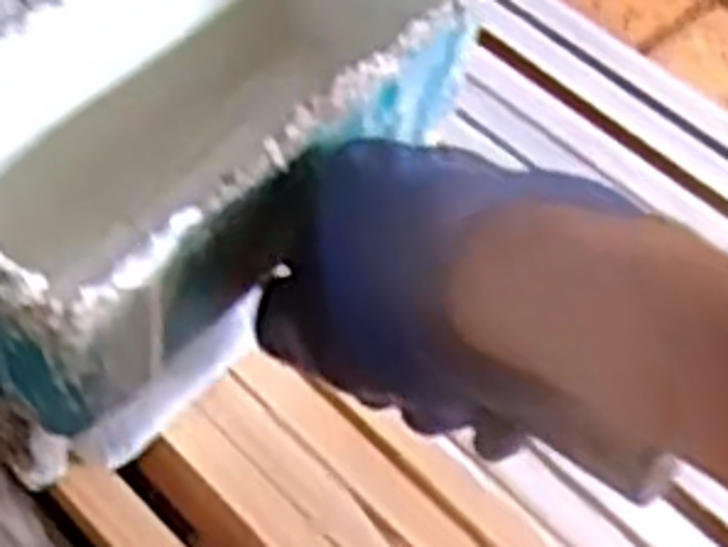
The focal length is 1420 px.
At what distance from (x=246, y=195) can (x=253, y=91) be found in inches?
4.93

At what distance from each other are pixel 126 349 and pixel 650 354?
0.16m

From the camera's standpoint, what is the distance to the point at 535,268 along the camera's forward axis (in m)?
0.34

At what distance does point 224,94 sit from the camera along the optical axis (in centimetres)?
51.5

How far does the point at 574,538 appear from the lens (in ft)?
1.67

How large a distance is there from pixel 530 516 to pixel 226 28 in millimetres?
206

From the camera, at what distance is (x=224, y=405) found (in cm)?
53.6

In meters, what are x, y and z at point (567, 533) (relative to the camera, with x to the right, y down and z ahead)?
(0.071, 0.092, 0.511)

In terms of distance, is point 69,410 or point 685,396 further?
point 69,410

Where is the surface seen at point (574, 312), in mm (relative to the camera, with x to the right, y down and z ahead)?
(48, 9, 330)

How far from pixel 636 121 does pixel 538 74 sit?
0.05 m

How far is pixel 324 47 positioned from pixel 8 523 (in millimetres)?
209

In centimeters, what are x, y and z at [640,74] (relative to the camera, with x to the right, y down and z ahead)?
(12.7, -9.2, 67.1)

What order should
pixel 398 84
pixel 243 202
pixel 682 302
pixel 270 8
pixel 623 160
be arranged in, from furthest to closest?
1. pixel 623 160
2. pixel 270 8
3. pixel 398 84
4. pixel 243 202
5. pixel 682 302

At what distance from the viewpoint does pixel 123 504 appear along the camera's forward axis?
1.649ft

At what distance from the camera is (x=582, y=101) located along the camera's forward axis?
657 mm

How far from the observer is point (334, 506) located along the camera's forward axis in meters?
0.51

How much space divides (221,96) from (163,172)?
0.04 m

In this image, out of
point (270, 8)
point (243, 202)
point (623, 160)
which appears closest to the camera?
point (243, 202)

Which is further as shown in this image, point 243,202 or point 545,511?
point 545,511

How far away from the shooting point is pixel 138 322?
40.0cm

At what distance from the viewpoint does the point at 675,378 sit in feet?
1.02

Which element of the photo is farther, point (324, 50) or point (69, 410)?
point (324, 50)
